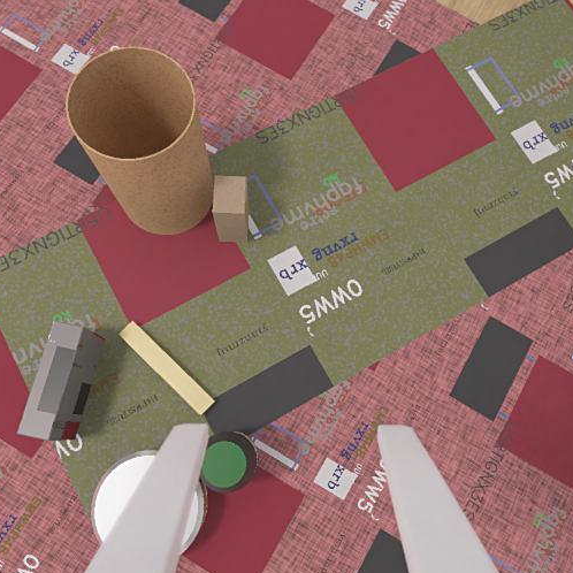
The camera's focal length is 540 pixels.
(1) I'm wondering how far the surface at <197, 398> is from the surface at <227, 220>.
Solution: 150 mm
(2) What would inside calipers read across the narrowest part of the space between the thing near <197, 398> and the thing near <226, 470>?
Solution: 22 mm
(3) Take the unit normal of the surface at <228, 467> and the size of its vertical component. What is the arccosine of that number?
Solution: 0 deg
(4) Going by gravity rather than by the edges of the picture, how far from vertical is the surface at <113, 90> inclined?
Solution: 0 deg
